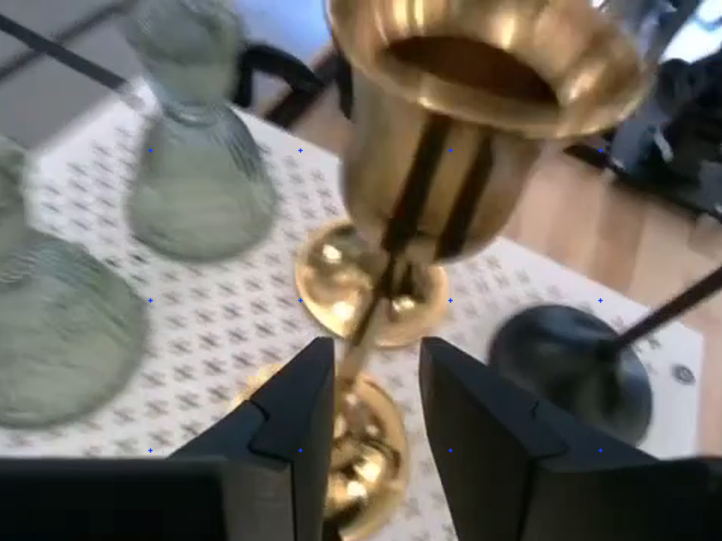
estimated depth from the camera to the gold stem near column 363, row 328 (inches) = 7.7
